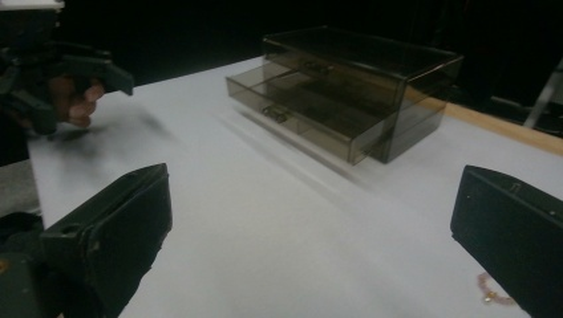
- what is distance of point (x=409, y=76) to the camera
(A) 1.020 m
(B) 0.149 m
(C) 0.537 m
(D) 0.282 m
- (D) 0.282 m
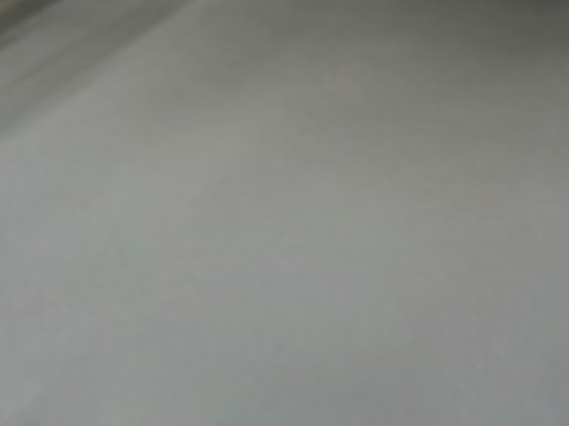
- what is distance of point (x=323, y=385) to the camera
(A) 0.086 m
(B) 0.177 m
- (B) 0.177 m
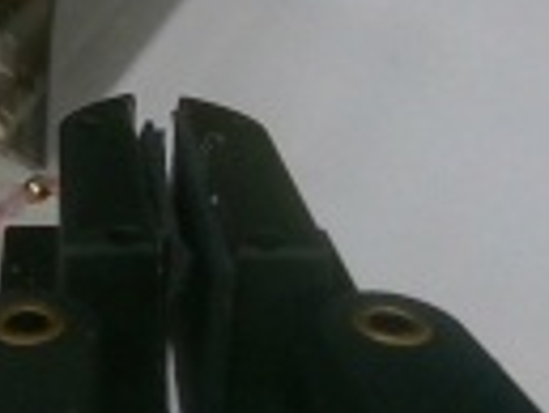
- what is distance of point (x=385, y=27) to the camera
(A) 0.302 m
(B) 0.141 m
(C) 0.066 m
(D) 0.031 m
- (A) 0.302 m
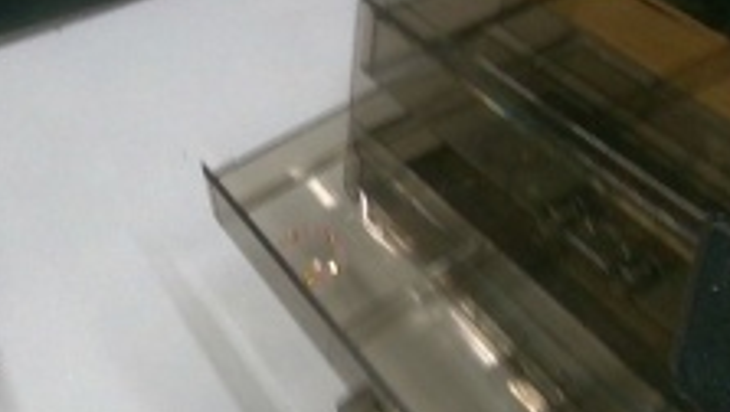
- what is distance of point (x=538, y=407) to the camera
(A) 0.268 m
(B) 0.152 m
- (A) 0.268 m
